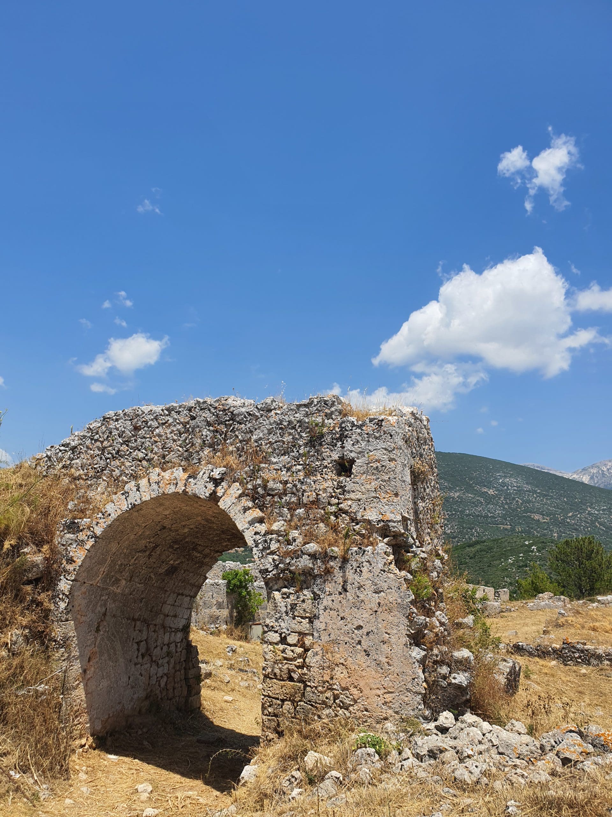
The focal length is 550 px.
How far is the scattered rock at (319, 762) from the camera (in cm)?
545.3
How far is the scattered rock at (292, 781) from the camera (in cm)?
543.0
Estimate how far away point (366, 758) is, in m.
5.250
